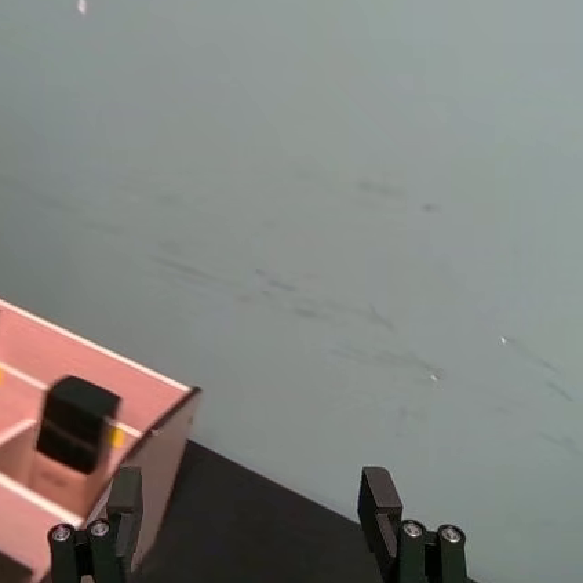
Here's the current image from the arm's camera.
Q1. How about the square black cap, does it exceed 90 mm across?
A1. No

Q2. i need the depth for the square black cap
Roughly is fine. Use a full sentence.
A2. The square black cap has a depth from the camera of 293 mm.

